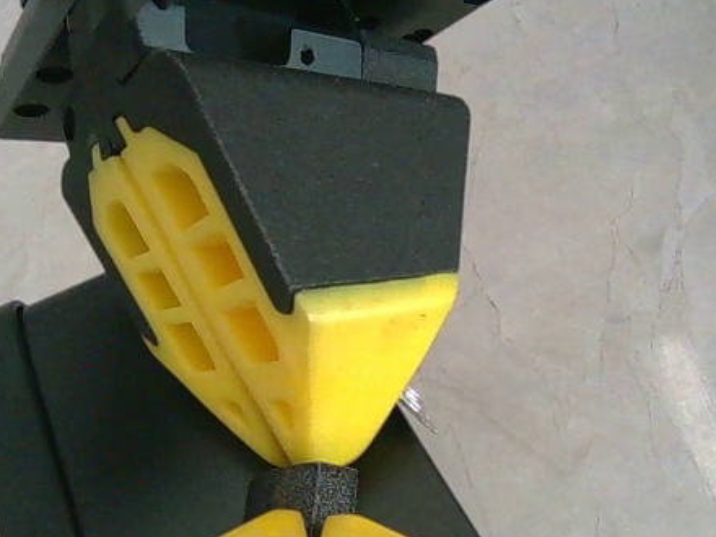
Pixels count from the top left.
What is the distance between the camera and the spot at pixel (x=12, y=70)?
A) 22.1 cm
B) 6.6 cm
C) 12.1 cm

C

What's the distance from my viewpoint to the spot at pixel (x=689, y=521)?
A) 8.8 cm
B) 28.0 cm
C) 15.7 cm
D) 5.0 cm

B

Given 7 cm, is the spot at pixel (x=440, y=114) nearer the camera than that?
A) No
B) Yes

A

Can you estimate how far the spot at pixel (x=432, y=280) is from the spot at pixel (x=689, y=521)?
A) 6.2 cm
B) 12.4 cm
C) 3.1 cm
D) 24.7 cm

D

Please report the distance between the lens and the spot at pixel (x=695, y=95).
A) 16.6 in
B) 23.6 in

A

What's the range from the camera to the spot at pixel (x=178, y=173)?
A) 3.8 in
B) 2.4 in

A

